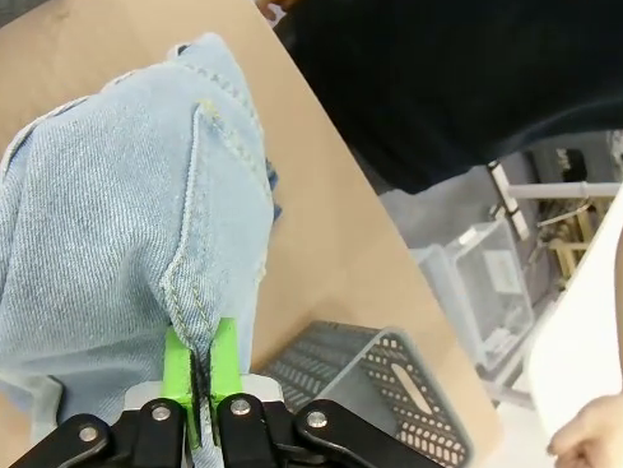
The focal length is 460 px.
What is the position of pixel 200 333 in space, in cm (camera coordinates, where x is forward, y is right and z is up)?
(13.0, -3.2, -2.9)

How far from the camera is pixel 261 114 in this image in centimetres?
47.6

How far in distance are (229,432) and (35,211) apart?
0.259 ft

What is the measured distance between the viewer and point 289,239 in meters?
0.49

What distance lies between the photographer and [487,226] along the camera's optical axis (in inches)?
63.28

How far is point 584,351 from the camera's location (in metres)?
0.79

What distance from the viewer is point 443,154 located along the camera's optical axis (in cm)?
53.9

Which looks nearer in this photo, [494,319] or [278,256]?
[278,256]

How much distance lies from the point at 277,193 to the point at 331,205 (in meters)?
0.07

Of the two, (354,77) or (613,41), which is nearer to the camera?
(613,41)

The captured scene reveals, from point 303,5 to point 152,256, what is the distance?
526mm

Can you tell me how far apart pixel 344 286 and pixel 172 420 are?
0.43m

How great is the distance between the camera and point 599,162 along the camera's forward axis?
1.67 meters

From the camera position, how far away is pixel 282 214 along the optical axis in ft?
1.60

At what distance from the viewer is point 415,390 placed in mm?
454

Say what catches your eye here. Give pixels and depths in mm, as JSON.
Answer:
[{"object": "black T-shirt", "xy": [497, 38], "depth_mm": 379}]

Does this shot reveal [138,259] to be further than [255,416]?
Yes

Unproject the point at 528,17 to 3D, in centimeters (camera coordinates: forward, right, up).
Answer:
(34.6, 19.4, 19.2)
